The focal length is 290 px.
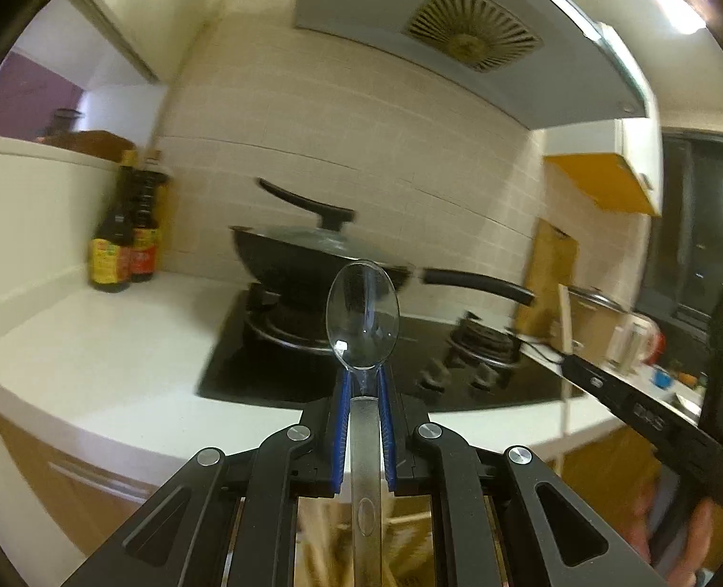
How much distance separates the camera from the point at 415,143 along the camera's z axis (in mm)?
760

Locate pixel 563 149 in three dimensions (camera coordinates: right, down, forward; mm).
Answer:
(740, -543, 786)

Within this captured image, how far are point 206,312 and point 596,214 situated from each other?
1.611 m

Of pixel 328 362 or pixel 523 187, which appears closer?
pixel 328 362

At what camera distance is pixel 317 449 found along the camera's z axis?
0.245 ft

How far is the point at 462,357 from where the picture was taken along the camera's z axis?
564mm

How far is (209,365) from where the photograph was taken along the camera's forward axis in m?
0.306

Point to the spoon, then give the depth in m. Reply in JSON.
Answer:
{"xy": [364, 318], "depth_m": 0.139}

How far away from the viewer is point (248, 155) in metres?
0.653

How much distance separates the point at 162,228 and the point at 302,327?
511 millimetres

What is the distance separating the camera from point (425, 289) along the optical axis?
889mm

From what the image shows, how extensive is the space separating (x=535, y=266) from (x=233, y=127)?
3.599 feet

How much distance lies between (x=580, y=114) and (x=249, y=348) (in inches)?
42.27

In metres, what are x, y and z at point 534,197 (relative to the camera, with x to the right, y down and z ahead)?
(0.650, -0.368, 0.921)

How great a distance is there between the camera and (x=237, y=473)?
65 mm

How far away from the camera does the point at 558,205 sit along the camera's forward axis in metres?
0.966

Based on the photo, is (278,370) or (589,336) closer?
(278,370)

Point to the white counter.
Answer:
(105, 351)

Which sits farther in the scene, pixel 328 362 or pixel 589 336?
pixel 589 336
